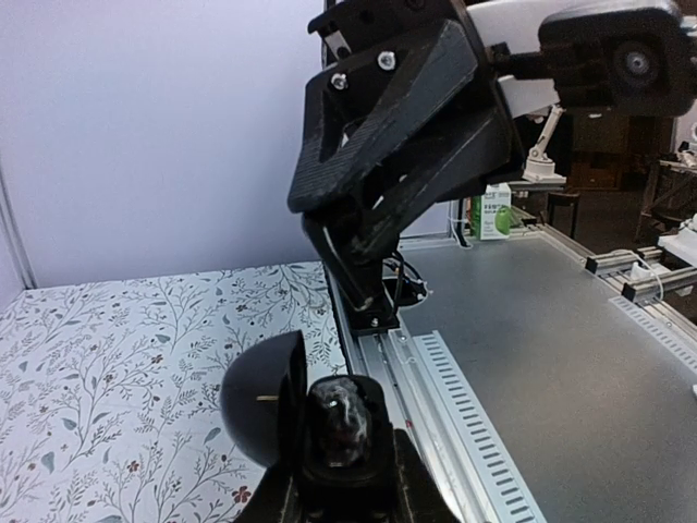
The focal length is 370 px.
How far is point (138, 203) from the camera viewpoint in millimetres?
671

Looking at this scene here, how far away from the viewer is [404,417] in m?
0.36

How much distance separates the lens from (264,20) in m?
0.57

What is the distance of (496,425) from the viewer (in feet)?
1.11

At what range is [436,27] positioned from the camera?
4.05 inches

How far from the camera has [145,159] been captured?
64.0 centimetres

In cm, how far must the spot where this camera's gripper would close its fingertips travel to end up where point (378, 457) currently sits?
2.6

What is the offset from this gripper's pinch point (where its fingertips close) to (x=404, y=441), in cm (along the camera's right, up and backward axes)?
(1.3, 0.9, 1.5)

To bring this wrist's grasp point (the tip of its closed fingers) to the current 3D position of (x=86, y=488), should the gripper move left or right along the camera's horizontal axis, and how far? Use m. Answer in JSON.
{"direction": "left", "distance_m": 0.259}

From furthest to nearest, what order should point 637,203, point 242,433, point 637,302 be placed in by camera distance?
1. point 637,203
2. point 637,302
3. point 242,433

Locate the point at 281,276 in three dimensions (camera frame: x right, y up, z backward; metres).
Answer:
(-0.116, -0.036, -0.667)

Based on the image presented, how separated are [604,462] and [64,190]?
99.3 cm

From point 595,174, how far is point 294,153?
14.705 ft

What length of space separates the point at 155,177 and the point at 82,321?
0.31m

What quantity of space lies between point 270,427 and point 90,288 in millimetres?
773

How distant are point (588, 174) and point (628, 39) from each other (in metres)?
4.77

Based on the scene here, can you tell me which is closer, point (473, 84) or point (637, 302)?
point (473, 84)

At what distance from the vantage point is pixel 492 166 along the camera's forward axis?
123 mm

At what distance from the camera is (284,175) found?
2.288 ft

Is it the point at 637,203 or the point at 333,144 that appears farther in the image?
the point at 637,203

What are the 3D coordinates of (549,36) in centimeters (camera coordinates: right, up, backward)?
(6.4, 6.9, -9.0)

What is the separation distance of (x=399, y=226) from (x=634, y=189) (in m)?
5.29

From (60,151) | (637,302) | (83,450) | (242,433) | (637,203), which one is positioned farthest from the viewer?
(637,203)

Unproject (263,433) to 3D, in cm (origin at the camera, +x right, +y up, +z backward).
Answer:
(-1.6, -3.3, -6.4)

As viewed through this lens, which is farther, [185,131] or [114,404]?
[185,131]

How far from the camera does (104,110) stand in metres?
0.58

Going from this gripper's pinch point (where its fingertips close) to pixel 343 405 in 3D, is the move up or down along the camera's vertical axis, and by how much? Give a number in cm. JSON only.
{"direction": "up", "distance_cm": 2.1}
